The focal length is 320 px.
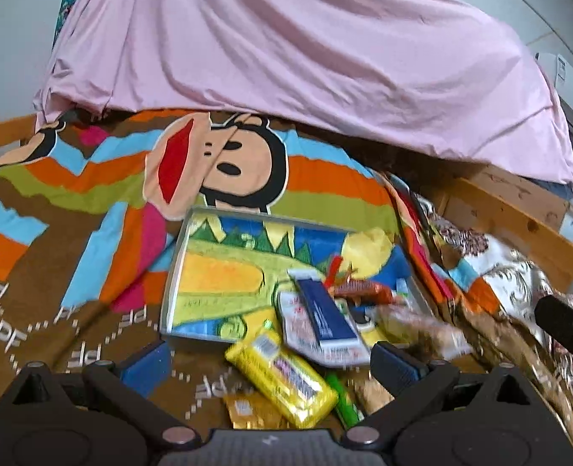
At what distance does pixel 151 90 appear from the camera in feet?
2.289

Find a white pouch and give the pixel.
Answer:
[298, 325]

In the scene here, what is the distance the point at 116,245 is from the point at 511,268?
0.644 metres

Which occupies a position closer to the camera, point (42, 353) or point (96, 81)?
point (42, 353)

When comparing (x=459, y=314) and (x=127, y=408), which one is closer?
(x=127, y=408)

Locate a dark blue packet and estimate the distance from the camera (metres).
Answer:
(326, 315), 0.359 metres

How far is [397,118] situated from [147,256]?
64.1 cm

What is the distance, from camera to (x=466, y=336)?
39.8 centimetres

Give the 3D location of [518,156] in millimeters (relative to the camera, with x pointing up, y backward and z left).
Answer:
(226, -657, -625)

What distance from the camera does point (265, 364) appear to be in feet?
0.904

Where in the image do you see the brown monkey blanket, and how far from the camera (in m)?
(57, 270), 0.291 m

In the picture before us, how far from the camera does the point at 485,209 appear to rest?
0.662 meters

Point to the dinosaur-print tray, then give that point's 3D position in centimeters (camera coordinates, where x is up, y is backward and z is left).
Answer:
(174, 287), at (-6.7, -36.9, 14.0)

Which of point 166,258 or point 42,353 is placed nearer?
point 42,353

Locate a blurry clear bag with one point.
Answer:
[425,334]

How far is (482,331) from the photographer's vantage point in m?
0.377

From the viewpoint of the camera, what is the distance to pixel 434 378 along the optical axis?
0.256 feet

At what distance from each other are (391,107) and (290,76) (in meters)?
0.252

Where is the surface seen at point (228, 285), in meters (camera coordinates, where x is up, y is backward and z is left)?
(-0.069, -0.410, 0.078)

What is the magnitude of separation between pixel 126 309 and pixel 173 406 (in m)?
0.137

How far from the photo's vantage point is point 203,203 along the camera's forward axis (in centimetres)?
52.4

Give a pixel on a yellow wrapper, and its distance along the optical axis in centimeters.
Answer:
(284, 376), 27.0 centimeters

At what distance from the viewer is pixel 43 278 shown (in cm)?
27.0
